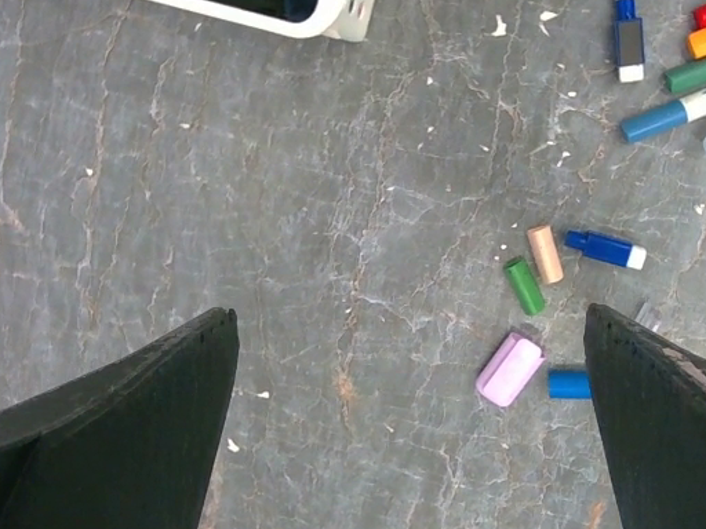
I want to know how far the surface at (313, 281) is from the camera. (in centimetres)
~37.1 cm
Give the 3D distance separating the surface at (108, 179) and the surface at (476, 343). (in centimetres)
~25.8 cm
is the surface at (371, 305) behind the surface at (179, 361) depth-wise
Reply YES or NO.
YES
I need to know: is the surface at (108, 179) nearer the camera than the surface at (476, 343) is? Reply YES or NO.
NO
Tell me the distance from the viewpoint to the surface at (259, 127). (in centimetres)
~36.0 cm
